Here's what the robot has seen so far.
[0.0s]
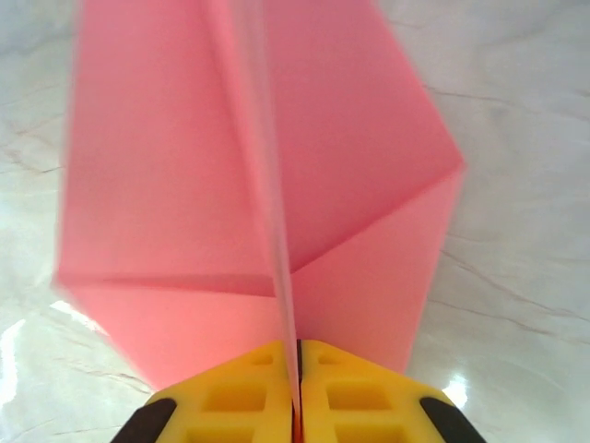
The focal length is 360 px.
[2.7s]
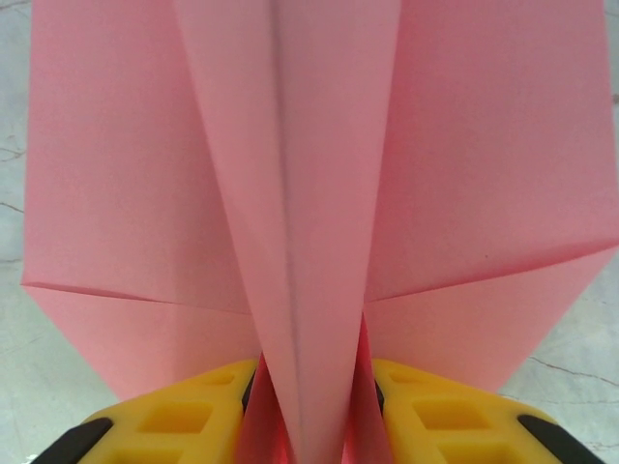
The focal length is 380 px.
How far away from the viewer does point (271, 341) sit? Approximately 7.3 cm.
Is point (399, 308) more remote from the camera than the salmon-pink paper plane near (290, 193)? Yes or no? yes
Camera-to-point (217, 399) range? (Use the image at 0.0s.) Its depth is about 6.8 cm.
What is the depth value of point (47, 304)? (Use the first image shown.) About 12.5 cm from the camera.
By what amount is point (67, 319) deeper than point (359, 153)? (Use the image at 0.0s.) Something like 3.9 cm.
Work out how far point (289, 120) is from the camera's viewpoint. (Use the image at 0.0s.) Around 8.8 cm.
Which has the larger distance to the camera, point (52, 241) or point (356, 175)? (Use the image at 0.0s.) I think point (52, 241).
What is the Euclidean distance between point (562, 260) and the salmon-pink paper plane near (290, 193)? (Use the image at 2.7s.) Close to 6.2 cm.
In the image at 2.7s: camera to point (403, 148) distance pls That's 7.8 cm.
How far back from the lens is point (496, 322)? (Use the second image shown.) Close to 8.6 cm.
